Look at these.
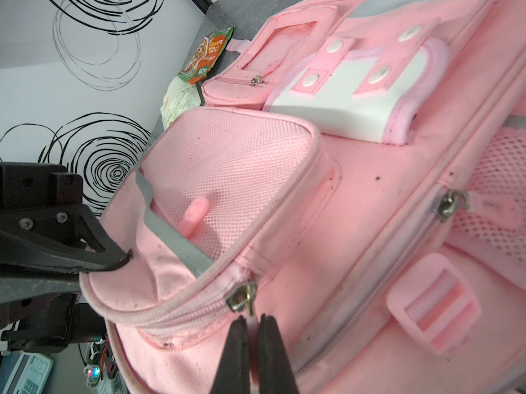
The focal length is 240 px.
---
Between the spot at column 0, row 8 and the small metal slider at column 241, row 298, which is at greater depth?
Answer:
the spot at column 0, row 8
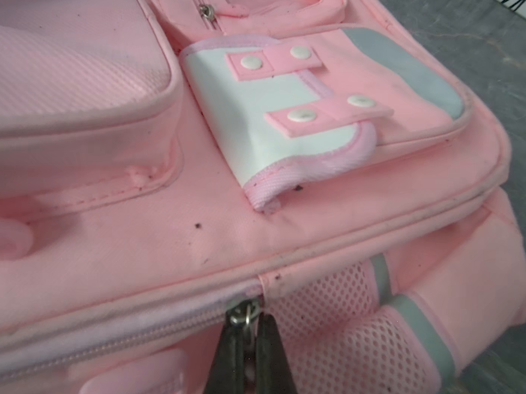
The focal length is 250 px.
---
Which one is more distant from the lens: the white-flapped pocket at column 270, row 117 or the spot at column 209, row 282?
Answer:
the white-flapped pocket at column 270, row 117
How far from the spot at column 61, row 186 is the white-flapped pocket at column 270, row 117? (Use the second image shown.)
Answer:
8.1 centimeters
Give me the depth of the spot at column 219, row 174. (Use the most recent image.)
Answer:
10.5 centimeters
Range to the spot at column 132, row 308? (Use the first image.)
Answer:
11.3 centimeters
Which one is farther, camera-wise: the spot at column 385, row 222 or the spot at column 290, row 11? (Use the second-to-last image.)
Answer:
the spot at column 290, row 11
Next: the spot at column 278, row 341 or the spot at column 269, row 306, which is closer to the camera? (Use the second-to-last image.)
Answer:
the spot at column 278, row 341
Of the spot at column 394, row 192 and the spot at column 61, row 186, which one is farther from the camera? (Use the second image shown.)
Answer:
the spot at column 394, row 192
